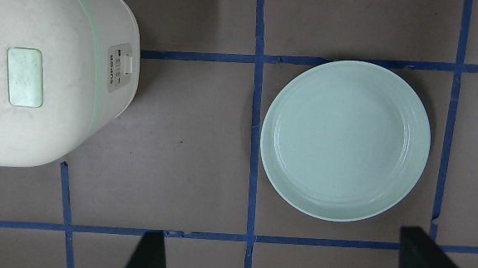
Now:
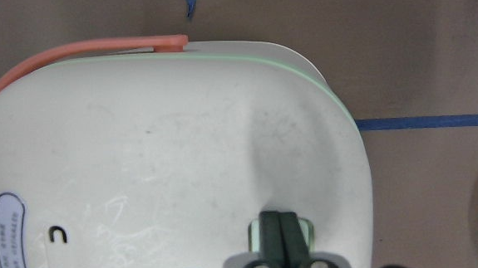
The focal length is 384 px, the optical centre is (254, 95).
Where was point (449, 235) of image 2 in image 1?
[227, 141]
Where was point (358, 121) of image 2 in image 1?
[167, 52]
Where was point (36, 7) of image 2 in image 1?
out of view
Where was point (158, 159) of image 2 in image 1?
out of view
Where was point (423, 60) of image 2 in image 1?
[210, 13]
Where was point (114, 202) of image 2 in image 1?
out of view
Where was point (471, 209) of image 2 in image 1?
[242, 122]
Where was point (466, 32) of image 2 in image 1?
out of view
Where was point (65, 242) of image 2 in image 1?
out of view
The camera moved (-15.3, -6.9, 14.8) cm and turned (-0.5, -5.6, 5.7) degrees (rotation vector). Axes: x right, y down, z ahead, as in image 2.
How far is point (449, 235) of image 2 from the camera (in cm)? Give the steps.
Match in image 1: (227, 141)
Lens distortion: small
With the camera's turn undone = (227, 141) rotated by (0.5, 5.6, -5.7) degrees = (269, 138)
Disparity in x = 269 - 449 = -180 px
Pixels from centre = 269 - 254 = 15 px
Depth = (focal length * move right - pixels from centre * move ahead) / disparity = (384 * (-15.3) - 15 * 14.8) / (-180) = (-5875.2 - 222) / (-180) = -6097.2 / (-180) = 33.9 cm
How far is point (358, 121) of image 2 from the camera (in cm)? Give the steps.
Match in image 1: (167, 52)
Lens distortion: small
With the camera's turn undone = (167, 52) rotated by (0.5, 5.6, -5.7) degrees = (202, 56)
Disparity in x = 202 - 358 = -156 px
Pixels from centre = 202 - 254 = -52 px
Depth = (focal length * move right - pixels from centre * move ahead) / disparity = (384 * (-15.3) - (-52) * 14.8) / (-156) = (-5875.2 - (-769.6)) / (-156) = -5105.6 / (-156) = 32.7 cm
